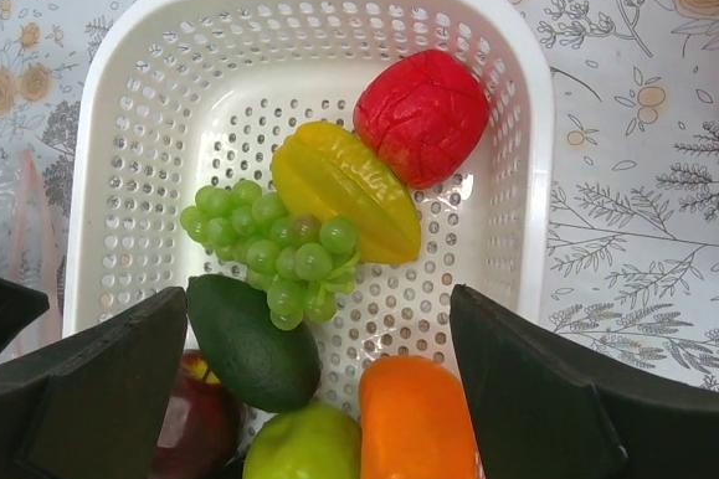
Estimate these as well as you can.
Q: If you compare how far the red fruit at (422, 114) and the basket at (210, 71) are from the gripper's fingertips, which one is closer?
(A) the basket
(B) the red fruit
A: (B) the red fruit
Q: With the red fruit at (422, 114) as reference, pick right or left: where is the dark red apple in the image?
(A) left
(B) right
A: (A) left
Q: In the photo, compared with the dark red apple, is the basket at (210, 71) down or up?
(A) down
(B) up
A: (B) up
